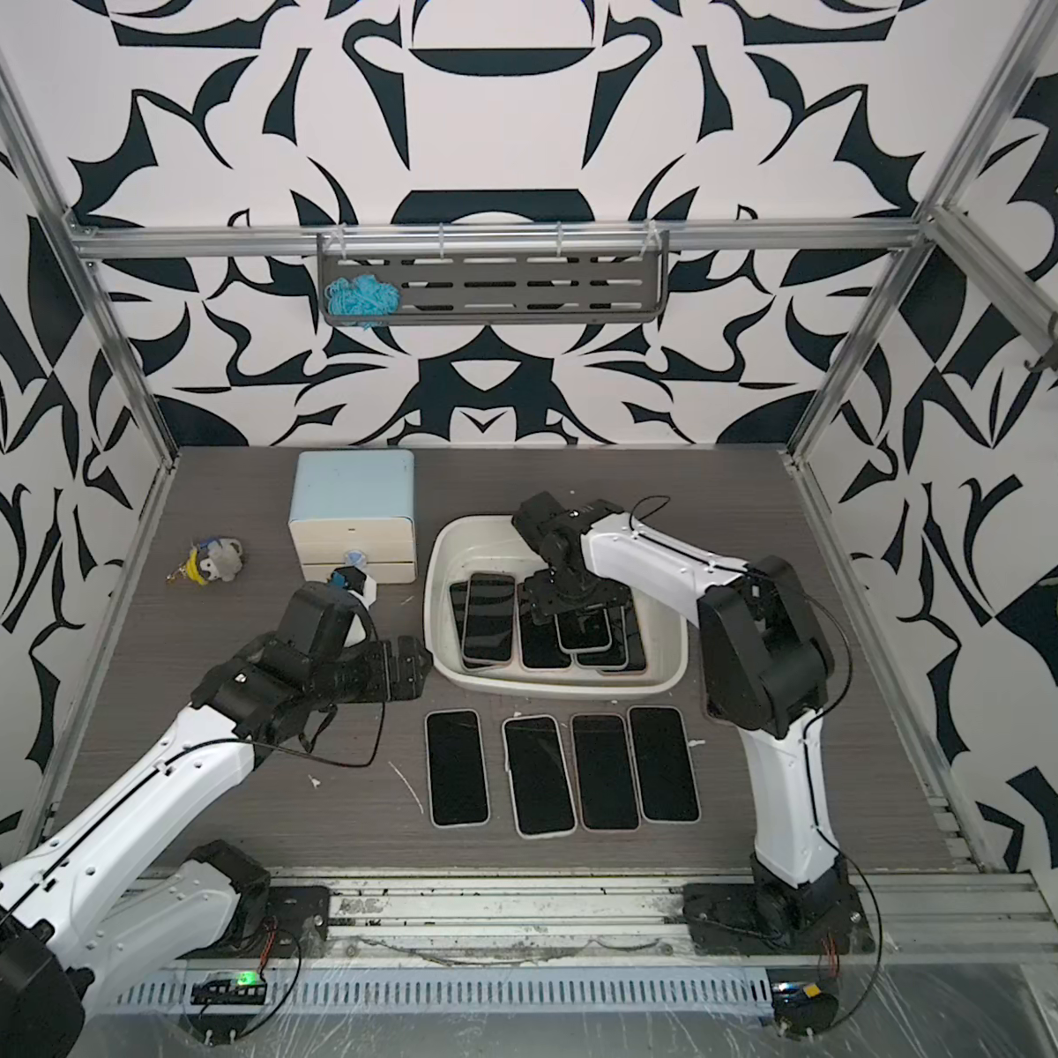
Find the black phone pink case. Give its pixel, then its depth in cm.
(458, 784), 84.9 cm
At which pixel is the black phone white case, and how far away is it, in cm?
(601, 742), 88.2 cm
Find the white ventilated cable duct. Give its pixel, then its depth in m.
(216, 995), 0.739 m
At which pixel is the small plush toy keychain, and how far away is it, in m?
(217, 561), 1.009 m
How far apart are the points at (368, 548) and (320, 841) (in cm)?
38.7
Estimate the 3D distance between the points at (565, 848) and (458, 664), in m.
0.271
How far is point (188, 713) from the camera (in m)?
0.536
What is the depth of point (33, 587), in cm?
89.8
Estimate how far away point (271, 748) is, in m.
0.561
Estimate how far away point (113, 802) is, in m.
0.466
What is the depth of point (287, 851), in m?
0.821
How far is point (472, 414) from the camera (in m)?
1.215
